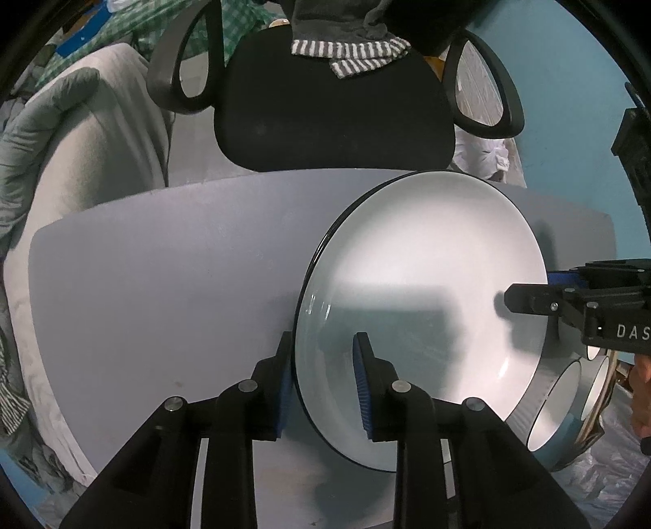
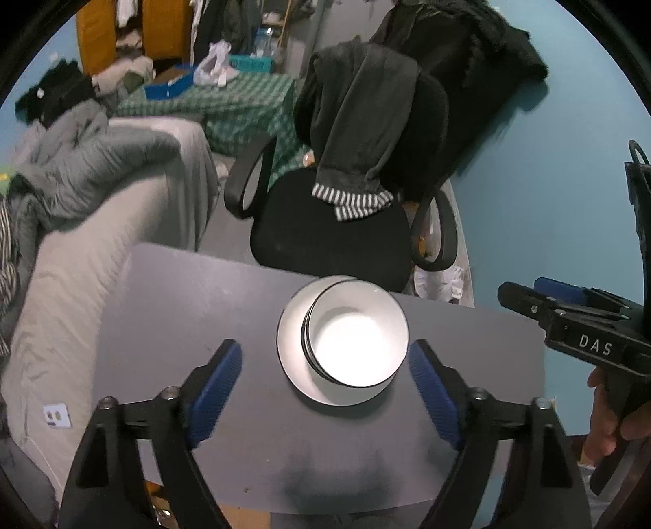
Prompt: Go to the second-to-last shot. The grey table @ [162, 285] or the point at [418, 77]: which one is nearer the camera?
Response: the grey table @ [162, 285]

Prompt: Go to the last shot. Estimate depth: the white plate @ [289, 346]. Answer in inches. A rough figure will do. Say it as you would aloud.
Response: eleven inches

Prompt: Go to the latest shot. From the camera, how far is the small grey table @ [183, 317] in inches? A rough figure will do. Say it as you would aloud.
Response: twelve inches

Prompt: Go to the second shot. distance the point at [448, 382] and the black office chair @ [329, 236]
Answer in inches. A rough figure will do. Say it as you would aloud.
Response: twenty-four inches

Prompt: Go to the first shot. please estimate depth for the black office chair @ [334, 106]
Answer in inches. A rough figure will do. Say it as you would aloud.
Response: fifteen inches

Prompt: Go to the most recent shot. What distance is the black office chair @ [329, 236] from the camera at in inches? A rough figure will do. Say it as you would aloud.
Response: twenty-six inches

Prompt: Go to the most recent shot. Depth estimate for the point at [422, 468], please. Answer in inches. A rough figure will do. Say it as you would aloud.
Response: eleven inches

